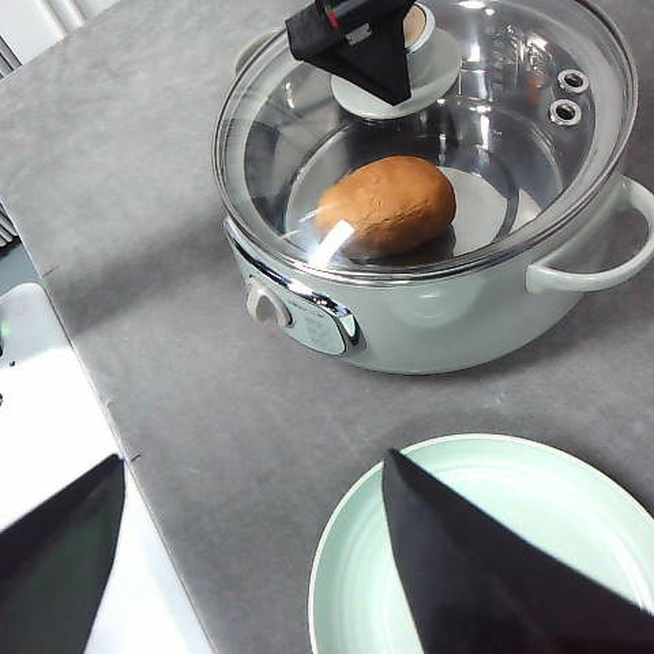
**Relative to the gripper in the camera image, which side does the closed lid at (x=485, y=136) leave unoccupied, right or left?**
Left

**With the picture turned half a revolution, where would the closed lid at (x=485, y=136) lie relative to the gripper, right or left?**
Left

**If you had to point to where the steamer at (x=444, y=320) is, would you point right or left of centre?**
Right

